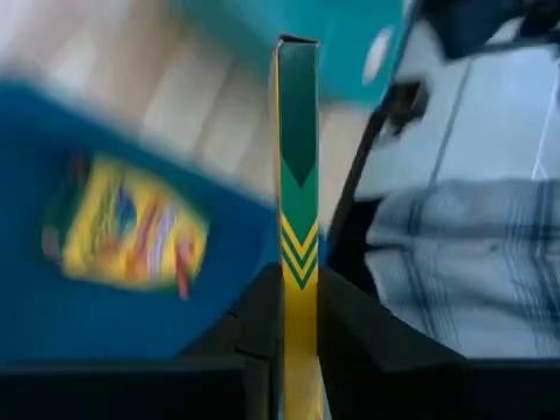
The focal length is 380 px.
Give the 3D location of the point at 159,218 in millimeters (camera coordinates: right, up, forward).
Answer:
(-84, -6, 258)

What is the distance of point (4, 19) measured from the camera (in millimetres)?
208

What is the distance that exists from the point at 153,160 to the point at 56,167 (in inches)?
2.40

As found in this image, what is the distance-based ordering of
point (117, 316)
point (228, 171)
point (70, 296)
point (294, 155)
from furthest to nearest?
point (228, 171) > point (117, 316) > point (70, 296) > point (294, 155)

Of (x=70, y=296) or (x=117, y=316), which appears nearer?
(x=70, y=296)

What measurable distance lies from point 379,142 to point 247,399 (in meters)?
0.442

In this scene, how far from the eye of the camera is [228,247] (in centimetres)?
32.7

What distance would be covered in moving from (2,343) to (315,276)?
0.229m

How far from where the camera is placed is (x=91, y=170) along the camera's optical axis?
0.232 metres

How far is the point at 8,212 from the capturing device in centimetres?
21.7

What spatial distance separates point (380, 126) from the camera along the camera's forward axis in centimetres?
44.5

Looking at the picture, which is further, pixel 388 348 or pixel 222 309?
pixel 222 309

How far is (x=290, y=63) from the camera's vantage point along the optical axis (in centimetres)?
8.6

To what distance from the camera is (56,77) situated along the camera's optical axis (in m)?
0.228

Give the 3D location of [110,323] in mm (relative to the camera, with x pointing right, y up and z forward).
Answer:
(-121, -81, 263)

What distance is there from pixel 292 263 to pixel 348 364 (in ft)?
0.086

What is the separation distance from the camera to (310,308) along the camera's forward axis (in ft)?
0.293

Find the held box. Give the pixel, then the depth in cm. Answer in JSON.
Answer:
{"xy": [295, 200], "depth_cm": 8.7}
